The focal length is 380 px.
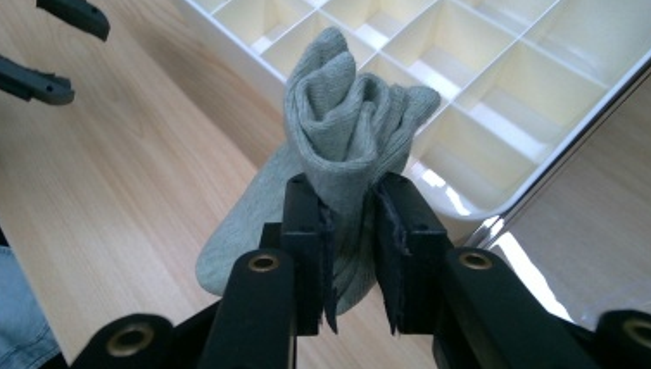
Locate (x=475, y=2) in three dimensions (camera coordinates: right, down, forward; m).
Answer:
(0.116, -0.142, 0.290)

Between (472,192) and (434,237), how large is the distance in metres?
0.189

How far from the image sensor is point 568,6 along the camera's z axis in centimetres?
25.6

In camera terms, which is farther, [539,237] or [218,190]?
[218,190]

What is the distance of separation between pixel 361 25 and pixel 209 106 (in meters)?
0.140

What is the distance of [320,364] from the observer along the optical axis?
0.726ft

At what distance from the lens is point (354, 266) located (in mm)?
98

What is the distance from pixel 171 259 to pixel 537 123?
0.873 ft

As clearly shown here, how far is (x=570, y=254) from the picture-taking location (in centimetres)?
22.7

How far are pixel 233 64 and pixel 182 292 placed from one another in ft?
0.548

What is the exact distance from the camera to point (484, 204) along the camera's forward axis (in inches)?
9.46

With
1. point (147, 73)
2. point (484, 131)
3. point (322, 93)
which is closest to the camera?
point (322, 93)

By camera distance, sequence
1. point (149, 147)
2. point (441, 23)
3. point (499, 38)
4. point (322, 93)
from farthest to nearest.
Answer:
point (149, 147) > point (441, 23) > point (499, 38) > point (322, 93)

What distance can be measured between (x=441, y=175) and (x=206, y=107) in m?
0.187

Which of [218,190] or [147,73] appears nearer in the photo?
[218,190]

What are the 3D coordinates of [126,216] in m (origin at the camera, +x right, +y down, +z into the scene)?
(-0.146, 0.023, 0.272)

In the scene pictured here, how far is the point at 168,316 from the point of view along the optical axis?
242 millimetres

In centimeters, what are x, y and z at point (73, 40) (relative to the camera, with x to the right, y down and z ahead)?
(-24.1, -13.8, 34.6)

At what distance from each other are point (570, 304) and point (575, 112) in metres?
0.116

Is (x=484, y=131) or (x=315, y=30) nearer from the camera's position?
(x=484, y=131)

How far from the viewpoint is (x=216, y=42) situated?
266 mm

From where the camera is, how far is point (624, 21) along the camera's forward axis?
23.8 cm

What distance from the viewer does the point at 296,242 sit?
7.2cm
